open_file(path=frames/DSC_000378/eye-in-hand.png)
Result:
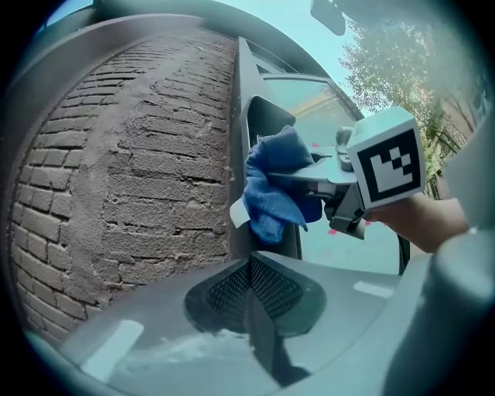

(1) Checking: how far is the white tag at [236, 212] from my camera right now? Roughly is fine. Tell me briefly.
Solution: About 16 cm from the camera.
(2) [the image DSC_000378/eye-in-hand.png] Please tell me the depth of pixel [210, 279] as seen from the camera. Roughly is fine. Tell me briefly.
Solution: Pixel [210, 279] sits about 7 cm away.
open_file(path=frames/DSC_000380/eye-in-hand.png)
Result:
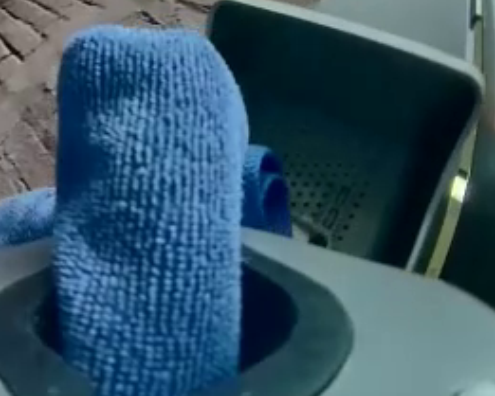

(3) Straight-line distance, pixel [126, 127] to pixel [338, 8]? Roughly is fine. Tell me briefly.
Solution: About 26 cm apart.
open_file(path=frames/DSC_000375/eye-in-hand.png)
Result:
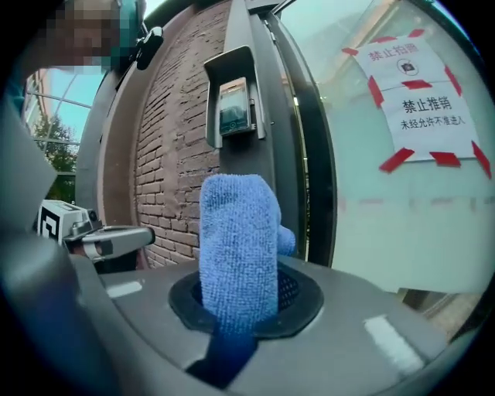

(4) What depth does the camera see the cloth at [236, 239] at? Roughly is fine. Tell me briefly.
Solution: 5 cm or so.
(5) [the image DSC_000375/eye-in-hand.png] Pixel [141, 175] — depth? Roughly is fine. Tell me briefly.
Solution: It's 60 cm away.
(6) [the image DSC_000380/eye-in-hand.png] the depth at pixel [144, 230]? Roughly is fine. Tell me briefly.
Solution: The depth is 7 cm.
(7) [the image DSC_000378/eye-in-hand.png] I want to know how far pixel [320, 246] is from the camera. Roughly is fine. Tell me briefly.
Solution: Looks like 42 cm.
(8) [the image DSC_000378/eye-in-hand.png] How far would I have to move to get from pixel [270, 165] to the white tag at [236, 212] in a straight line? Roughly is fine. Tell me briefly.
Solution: About 8 cm, straight-line.
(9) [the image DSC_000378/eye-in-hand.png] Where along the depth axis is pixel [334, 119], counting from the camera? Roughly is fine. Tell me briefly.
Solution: Depth: 61 cm.
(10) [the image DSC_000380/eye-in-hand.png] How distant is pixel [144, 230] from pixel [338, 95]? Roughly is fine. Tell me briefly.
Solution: Around 10 cm.
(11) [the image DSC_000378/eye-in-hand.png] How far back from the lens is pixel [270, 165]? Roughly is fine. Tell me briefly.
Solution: It's roughly 16 cm from the lens.
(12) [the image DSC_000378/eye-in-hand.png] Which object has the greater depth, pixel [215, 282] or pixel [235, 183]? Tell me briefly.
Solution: Pixel [235, 183] is the more distant one.
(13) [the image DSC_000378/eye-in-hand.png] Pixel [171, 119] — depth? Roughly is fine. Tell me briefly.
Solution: It's 29 cm away.
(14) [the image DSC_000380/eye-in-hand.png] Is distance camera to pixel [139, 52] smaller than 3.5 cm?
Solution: nope
